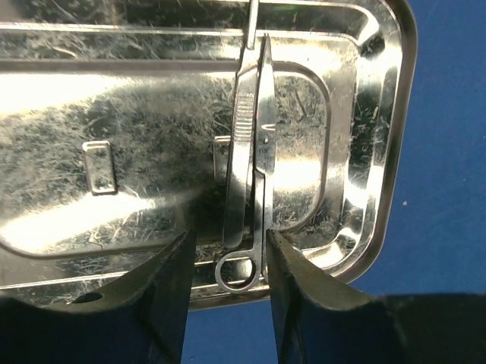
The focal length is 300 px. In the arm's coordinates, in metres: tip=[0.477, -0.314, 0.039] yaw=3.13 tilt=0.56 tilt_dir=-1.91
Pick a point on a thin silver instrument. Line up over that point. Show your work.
Thin silver instrument: at (247, 76)
Spot straight below the gripper: (227, 222)
Offset right in the picture ≈ 0.010 m
Offset up in the picture ≈ 0.074 m
Picture right, in the arm's axes = (cos(yaw), sin(yaw)) = (cos(3.13), sin(3.13)) = (-1.000, 0.012)
Picture up, in the arm's axes = (-sin(yaw), cos(yaw)) = (-0.012, -1.000)
Move = offset right · picture right + offset up · picture up = 0.010 · (-1.000, 0.012) + 0.074 · (-0.012, -1.000) = (-0.011, -0.074) m
Target = tip + move = (0.477, -0.314) + (-0.011, -0.074) = (0.466, -0.388) m
Length of the move = √((-0.011)² + (-0.074)²) = 0.075 m
Already lined up (within 0.02 m)? 0.075 ≥ 0.02, so no
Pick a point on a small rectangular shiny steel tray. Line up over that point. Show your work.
Small rectangular shiny steel tray: at (117, 90)
Spot straight below the gripper: (227, 222)
Offset right in the picture ≈ -0.048 m
Offset up in the picture ≈ 0.067 m
Picture right, in the arm's axes = (cos(yaw), sin(yaw)) = (cos(3.13), sin(3.13)) = (-1.000, 0.012)
Picture up, in the arm's axes = (-sin(yaw), cos(yaw)) = (-0.012, -1.000)
Move = offset right · picture right + offset up · picture up = -0.048 · (-1.000, 0.012) + 0.067 · (-0.012, -1.000) = (0.047, -0.068) m
Target = tip + move = (0.477, -0.314) + (0.047, -0.068) = (0.524, -0.382) m
Length of the move = √(0.047² + (-0.068)²) = 0.083 m
Already lined up (within 0.02 m)? 0.083 ≥ 0.02, so no
